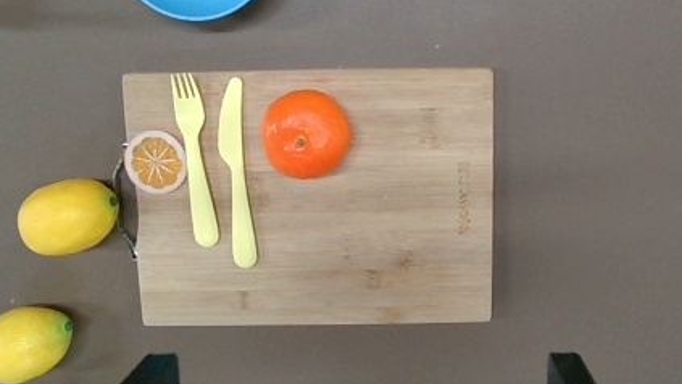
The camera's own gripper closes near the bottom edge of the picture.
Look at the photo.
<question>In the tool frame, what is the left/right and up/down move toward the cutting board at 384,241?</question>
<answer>Left by 0.4 in, then down by 2.9 in.</answer>
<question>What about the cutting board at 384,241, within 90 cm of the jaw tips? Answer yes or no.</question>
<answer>yes</answer>
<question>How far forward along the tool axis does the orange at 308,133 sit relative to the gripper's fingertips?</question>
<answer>13.7 in.</answer>
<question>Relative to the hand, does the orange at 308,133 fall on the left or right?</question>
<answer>Left!</answer>
